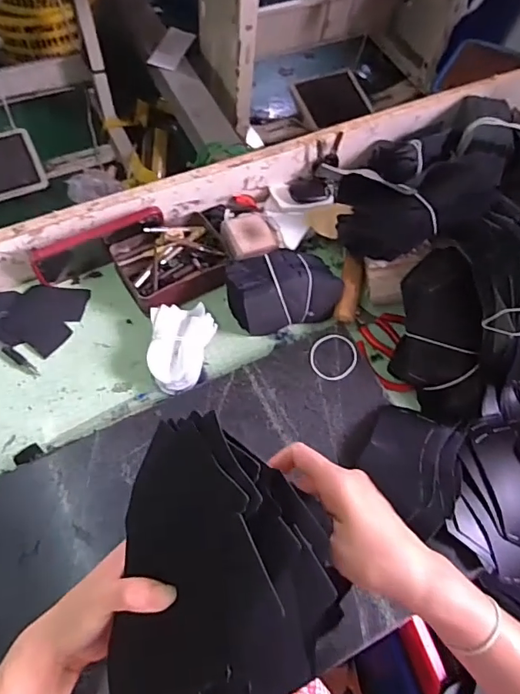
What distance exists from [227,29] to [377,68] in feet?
3.225

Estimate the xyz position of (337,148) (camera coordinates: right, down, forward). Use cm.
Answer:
(10.5, -27.0, 66.7)

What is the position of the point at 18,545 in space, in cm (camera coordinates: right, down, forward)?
(-23.1, 19.0, 46.8)

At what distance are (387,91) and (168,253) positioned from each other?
1.876 meters

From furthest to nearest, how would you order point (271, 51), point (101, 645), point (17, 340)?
1. point (271, 51)
2. point (17, 340)
3. point (101, 645)

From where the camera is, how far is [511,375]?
1.694 ft

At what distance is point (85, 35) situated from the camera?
1.570m

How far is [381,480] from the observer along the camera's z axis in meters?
0.502

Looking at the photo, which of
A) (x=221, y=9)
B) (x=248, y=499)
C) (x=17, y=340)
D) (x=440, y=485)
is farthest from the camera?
(x=221, y=9)

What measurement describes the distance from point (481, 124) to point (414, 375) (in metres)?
0.385

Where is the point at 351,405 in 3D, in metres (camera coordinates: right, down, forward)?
(0.103, 0.067, 0.555)

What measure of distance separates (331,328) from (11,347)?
37.9 centimetres

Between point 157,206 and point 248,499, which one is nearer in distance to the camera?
point 248,499

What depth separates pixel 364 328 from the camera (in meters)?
0.625

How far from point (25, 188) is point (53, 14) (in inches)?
26.96

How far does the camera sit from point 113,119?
1.815 m

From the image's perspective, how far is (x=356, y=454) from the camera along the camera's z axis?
1.688 feet

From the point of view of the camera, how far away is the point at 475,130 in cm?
67.7

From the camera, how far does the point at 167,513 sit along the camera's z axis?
316 mm

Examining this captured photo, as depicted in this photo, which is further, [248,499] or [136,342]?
[136,342]

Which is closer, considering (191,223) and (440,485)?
(440,485)

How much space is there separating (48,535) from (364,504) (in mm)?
316

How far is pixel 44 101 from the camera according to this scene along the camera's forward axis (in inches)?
67.86
